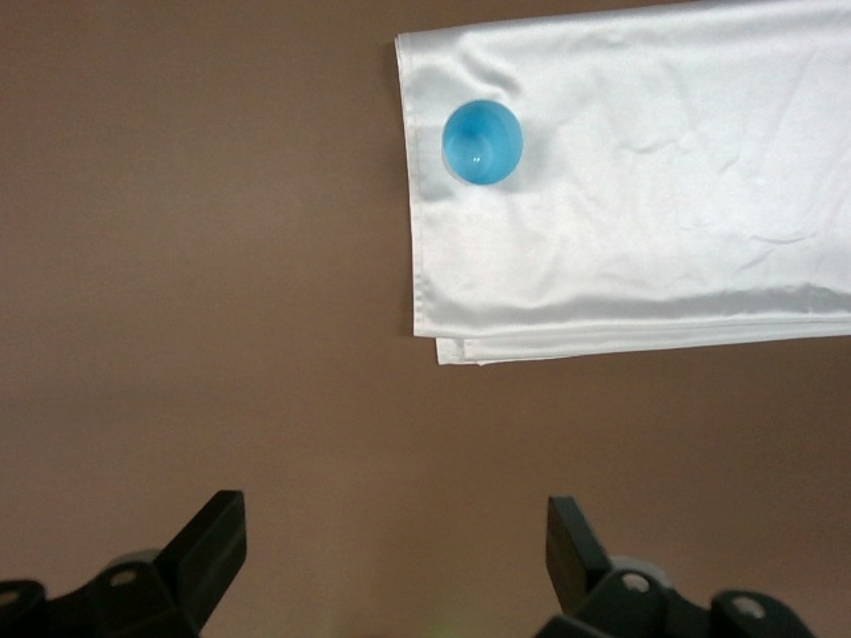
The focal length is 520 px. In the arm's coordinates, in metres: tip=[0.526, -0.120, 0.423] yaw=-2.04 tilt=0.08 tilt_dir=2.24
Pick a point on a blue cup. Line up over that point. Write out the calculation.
Blue cup: pixel (483, 142)
Going straight down, the gripper lands at: (432, 320)
Offset right in the picture ≈ 0.052 m
Offset up in the picture ≈ 0.174 m
Picture right, in the arm's axes = (cos(yaw), sin(yaw)) = (cos(-2.04), sin(-2.04)) = (-0.452, -0.892)
Picture up, in the arm's axes = (-sin(yaw), cos(yaw)) = (0.892, -0.452)
Move = offset right × picture right + offset up × picture up = 0.052 × (-0.452, -0.892) + 0.174 × (0.892, -0.452) = (0.132, -0.125) m
New position = tip + move = (0.526, -0.120) + (0.132, -0.125) = (0.658, -0.245) m
Distance to move = √(0.132² + (-0.125)²) = 0.182 m
Lined up already (within 0.02 m)? 0.182 ≥ 0.02, so no
